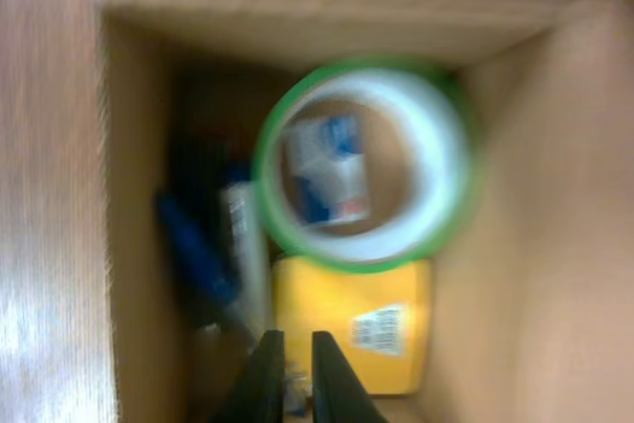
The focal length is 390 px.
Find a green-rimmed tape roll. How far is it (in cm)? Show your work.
Pixel: (398, 86)
Opposite edges: (253, 165), (470, 165)
Span in pixels = 470 - 253 = 217 px
True span ≈ 9.0 cm
Depth = focal length * true span / span in pixels = 390 * 9.0 / 217 = 16.2 cm
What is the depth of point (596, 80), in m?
0.110
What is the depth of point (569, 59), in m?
0.111
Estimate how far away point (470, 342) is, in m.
0.166
